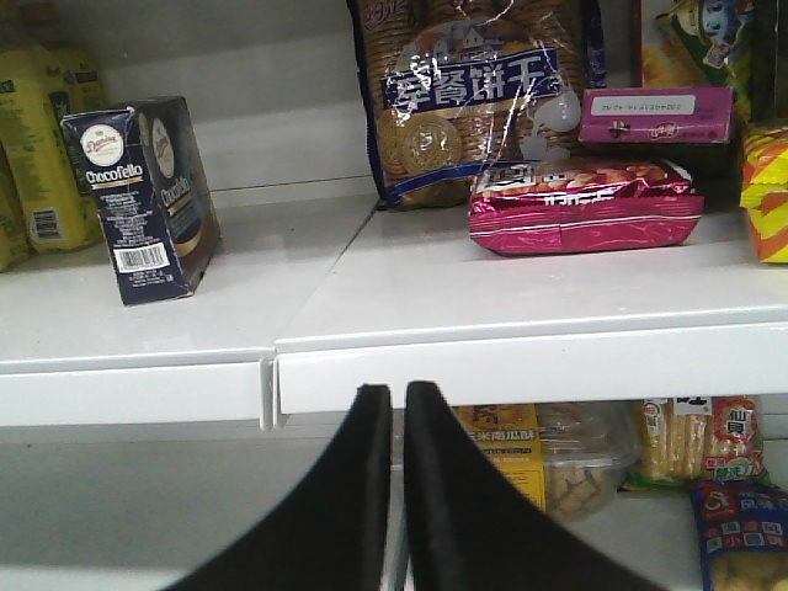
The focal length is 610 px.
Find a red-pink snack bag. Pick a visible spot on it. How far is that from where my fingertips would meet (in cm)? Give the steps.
Where the fingertips would meet: pixel (396, 429), depth ≈ 12.0 cm
Red-pink snack bag: pixel (579, 203), depth ≈ 33.6 cm
Ahead = object depth − fingertip depth = 33.6 − 12.0 = 21.6 cm
Right of the fingertips ≈ 10.1 cm
Down from the fingertips ≈ -7.1 cm
Total distance = √(ahead² + right² + down²) = √(21.6² + 10.1² + (-7.1)²) = 24.9 cm
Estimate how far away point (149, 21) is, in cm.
60.1
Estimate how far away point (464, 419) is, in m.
0.581
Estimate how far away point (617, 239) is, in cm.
34.1
